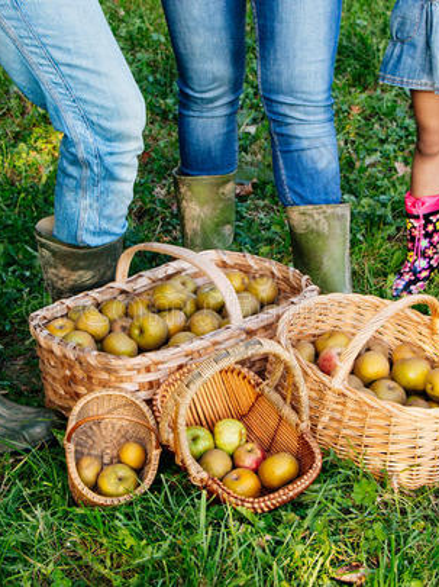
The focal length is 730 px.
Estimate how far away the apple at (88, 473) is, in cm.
223.3
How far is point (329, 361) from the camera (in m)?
2.496
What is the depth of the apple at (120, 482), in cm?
219.1
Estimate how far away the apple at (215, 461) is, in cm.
223.4
